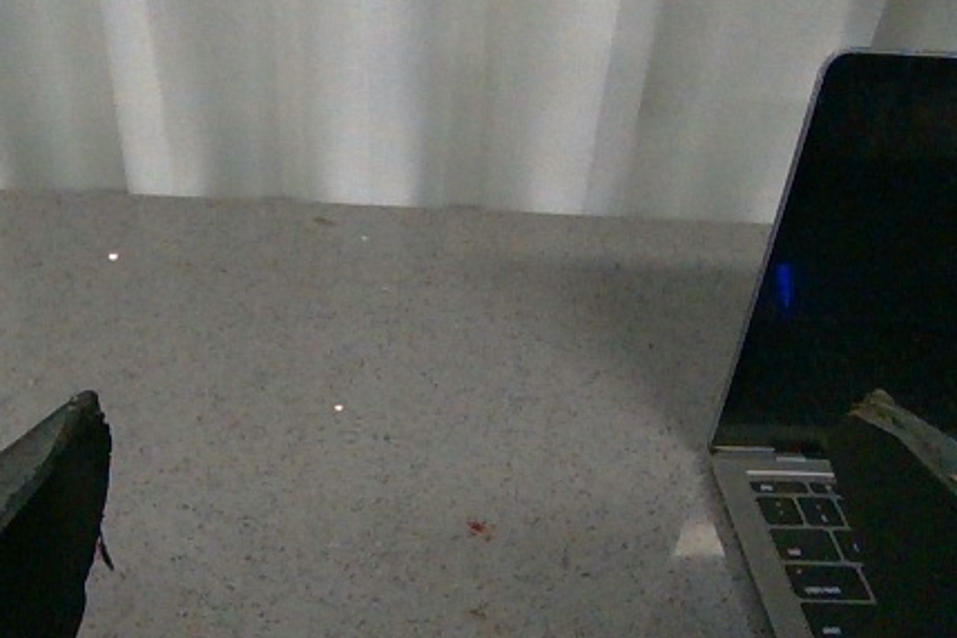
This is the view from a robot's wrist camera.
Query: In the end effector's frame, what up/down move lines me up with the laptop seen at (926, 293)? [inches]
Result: Down: 5.5 inches.
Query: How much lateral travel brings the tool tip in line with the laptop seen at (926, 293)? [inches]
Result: Right: 8.7 inches.
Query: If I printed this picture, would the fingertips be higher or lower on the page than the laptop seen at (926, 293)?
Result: Lower.
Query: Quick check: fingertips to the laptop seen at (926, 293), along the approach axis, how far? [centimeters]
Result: ~23.8 centimeters.
